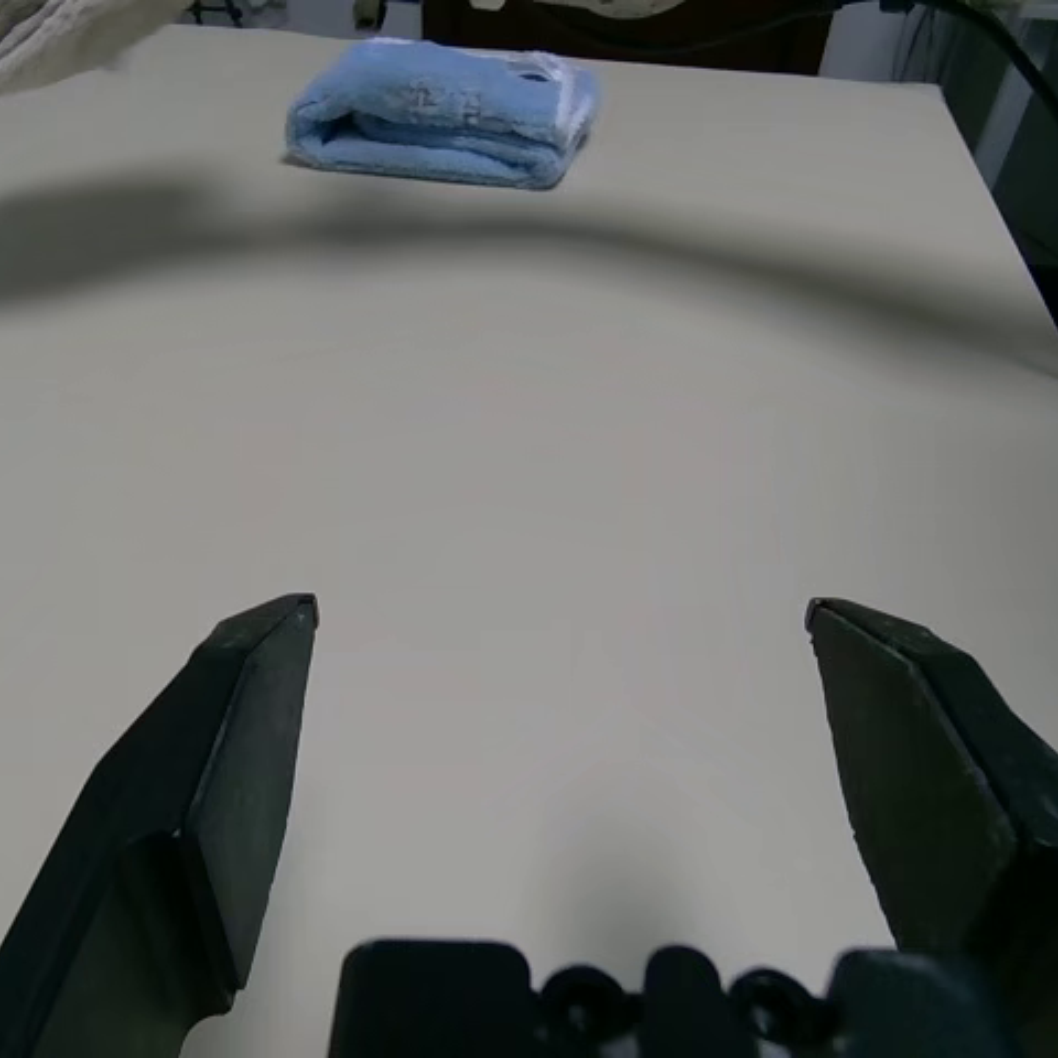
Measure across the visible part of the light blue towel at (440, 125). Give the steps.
Real size ≈ 7.5 cm
Edges: (435, 180), (448, 48)
Size in pixels = √((448 - 435)² + (180 - 48)²) = 133 px
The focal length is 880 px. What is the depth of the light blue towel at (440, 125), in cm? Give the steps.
Distance = focal length × real size / size in pixels = 880 × 7.5 / 133 = 49.6 cm
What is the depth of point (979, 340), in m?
0.405
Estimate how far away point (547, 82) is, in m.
0.494
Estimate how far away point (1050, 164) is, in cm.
126.8
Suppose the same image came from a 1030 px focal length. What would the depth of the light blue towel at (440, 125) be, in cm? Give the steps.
Distance = focal length × real size / size in pixels = 1030 × 7.5 / 133 = 58.1 cm
